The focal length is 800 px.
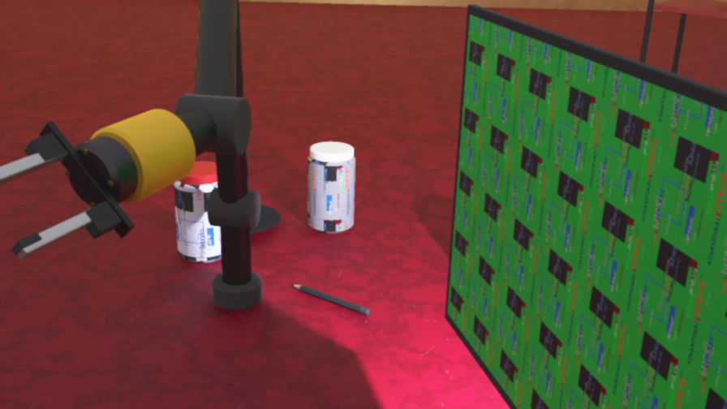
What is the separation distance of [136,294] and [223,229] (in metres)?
0.19

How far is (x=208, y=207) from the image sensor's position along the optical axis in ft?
3.70

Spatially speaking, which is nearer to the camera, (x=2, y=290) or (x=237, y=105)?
(x=237, y=105)

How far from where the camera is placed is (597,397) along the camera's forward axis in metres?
0.61

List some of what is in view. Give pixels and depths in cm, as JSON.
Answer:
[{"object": "jar", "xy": [331, 187], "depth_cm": 141.2}, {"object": "pencil", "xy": [333, 299], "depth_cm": 119.8}]

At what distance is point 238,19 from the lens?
103.1 centimetres

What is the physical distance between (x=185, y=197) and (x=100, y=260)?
0.19m

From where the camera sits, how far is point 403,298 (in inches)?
48.23

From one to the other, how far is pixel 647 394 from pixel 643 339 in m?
0.04

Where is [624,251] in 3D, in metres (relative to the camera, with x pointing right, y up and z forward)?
(0.183, -0.033, 0.561)

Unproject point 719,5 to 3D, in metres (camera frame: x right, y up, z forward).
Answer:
(1.077, 0.603, 2.416)

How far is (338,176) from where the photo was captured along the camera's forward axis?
4.618ft

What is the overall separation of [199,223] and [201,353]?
0.29m

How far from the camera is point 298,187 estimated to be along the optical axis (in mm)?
1670

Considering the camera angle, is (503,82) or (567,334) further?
(503,82)

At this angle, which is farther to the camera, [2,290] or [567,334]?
[2,290]

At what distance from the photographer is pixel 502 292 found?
768mm

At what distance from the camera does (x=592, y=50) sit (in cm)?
58.5
